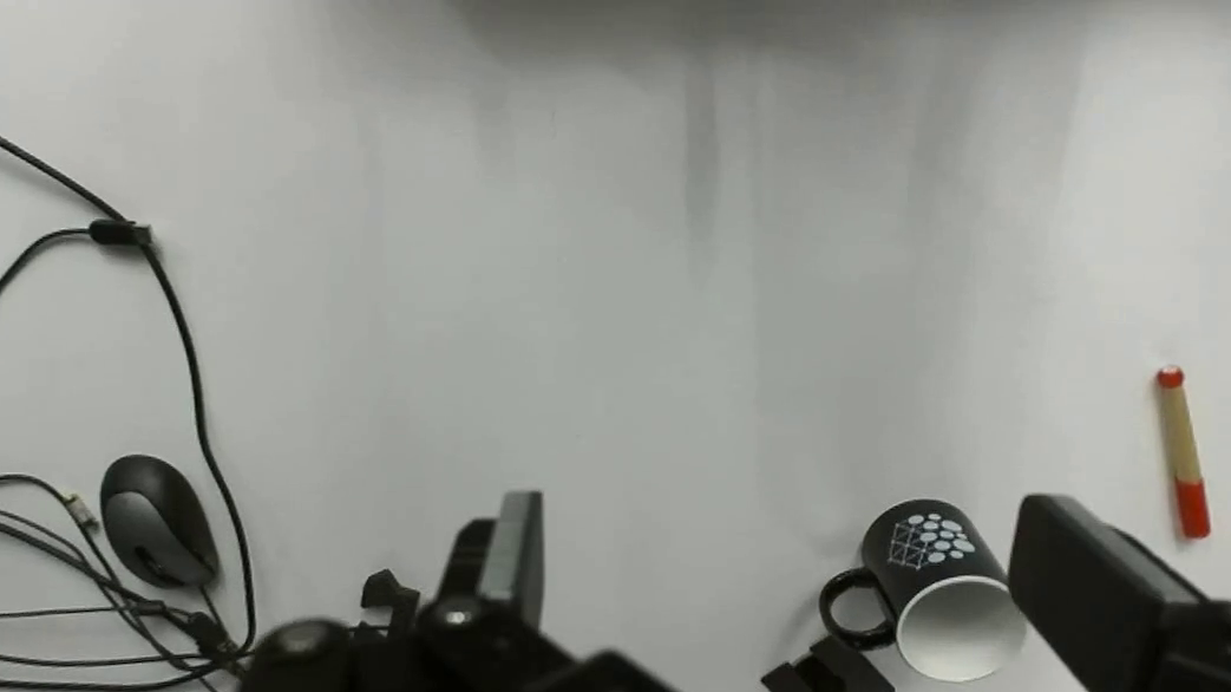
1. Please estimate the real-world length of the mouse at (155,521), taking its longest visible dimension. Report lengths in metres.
Approx. 0.106 metres.
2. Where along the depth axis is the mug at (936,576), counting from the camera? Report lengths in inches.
Approx. 22.0 inches.
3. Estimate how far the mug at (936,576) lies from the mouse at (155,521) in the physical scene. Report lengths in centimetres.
Approx. 55.6 centimetres.
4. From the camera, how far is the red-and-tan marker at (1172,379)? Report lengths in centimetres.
Approx. 58.2 centimetres.
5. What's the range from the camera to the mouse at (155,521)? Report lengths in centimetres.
Approx. 64.2 centimetres.
